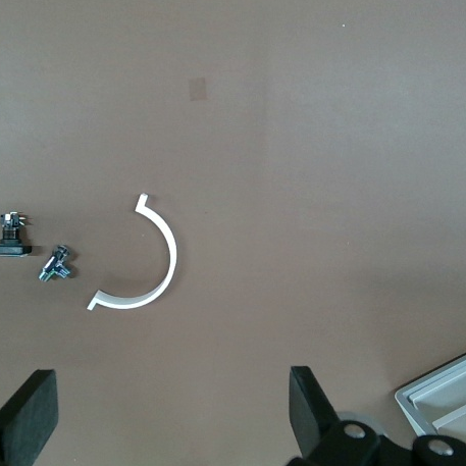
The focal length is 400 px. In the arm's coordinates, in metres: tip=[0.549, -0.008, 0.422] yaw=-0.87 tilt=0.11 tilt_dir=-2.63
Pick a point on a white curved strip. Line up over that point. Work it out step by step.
White curved strip: pixel (173, 252)
Where the gripper would land: (199, 212)
Gap right in the picture ≈ -0.038 m
Gap up in the picture ≈ -0.057 m
Picture right, in the arm's axes = (cos(yaw), sin(yaw)) = (cos(-0.87), sin(-0.87)) = (0.645, -0.764)
Picture up, in the arm's axes = (-sin(yaw), cos(yaw)) = (0.764, 0.645)
Move = gap right * picture right + gap up * picture up = -0.038 * (0.645, -0.764) + (-0.057) * (0.764, 0.645) = (-0.068, -0.008) m
Goal = tip + move = (0.549, -0.008) + (-0.068, -0.008) = (0.481, -0.016) m
Length of the move = sqrt((-0.068)^2 + (-0.008)^2) = 0.068 m
Lined up before the move (within 0.02 m)? 0.068 >= 0.02, so no
